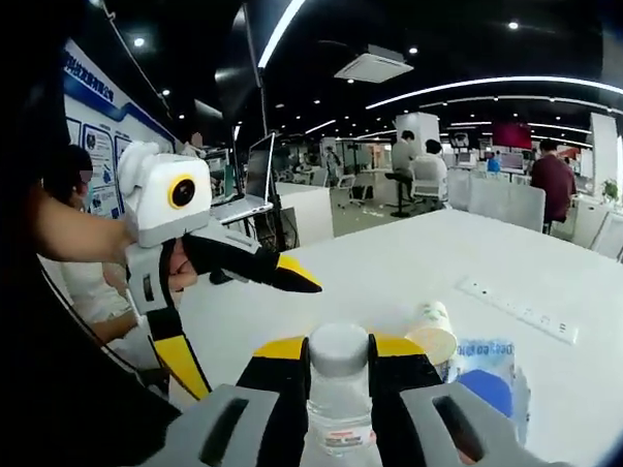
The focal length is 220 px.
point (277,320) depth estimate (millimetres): 386
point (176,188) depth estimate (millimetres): 137
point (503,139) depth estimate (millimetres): 1972
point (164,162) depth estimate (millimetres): 130
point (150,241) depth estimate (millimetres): 133
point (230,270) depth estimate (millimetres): 184
